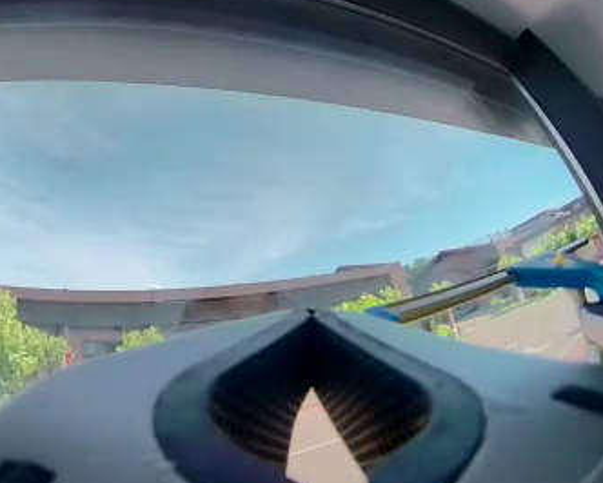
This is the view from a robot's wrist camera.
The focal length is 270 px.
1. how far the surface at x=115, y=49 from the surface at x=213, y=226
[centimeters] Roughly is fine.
Around 35 centimeters, point to point.
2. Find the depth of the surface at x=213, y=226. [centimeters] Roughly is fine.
The depth is 39 centimeters.
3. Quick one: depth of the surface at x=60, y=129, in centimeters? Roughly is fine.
The surface at x=60, y=129 sits about 32 centimeters away.
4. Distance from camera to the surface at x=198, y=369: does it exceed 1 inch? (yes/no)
Yes
